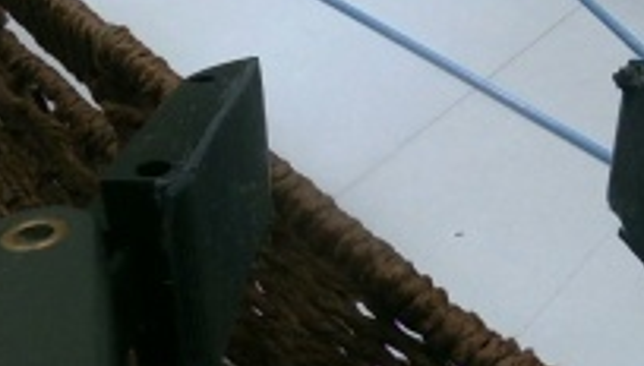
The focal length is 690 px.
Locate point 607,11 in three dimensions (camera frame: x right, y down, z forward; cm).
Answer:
(15.7, -9.5, 36.1)

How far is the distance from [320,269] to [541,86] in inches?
8.56

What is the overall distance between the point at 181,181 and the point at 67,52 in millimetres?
133

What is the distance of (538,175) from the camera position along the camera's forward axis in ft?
0.962

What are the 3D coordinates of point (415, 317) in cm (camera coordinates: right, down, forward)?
(1.8, 2.6, 13.1)

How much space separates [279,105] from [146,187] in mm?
241

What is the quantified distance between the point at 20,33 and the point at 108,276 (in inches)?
11.35

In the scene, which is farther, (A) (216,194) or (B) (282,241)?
(B) (282,241)

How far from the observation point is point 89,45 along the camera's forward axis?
0.184m

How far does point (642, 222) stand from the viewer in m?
0.100

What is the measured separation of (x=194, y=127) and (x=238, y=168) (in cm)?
1.1

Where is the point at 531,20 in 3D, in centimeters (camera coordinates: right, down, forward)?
(11.2, -8.7, 35.5)

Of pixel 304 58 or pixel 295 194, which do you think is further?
pixel 304 58

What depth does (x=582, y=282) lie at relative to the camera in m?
0.261

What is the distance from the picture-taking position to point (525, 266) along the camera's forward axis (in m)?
0.266

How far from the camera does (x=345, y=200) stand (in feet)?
0.937

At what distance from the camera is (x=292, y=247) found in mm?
155

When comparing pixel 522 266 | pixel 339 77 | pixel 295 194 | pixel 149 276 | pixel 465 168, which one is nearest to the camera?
pixel 149 276

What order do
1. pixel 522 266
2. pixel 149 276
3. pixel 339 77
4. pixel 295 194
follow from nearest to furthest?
pixel 149 276, pixel 295 194, pixel 522 266, pixel 339 77

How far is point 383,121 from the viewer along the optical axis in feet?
1.021

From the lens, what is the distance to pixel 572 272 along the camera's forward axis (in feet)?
0.866

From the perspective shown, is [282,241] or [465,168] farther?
[465,168]
